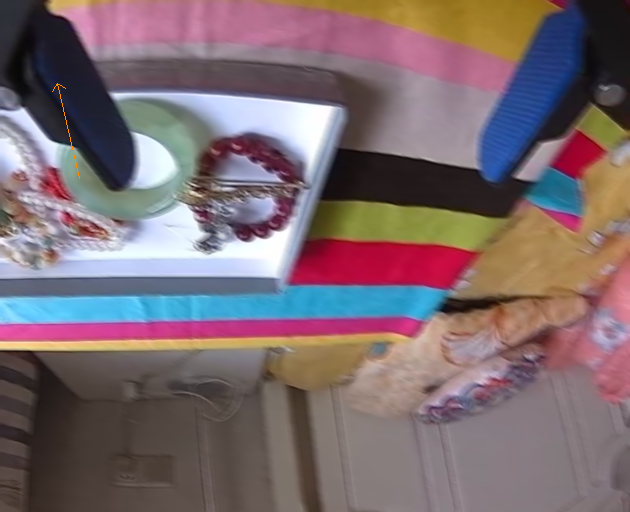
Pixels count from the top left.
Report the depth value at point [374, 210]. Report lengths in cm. 29.9 cm, roughly.
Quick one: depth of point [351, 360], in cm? 98.1 cm, roughly.
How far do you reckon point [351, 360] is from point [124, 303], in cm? Looks like 71.6 cm.
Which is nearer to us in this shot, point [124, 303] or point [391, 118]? Point [391, 118] is closest.
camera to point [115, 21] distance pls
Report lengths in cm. Its depth is about 15.3 cm.
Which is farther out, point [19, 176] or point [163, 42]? Point [19, 176], I'd say.
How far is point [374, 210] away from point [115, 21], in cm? Roughly 21.1 cm.
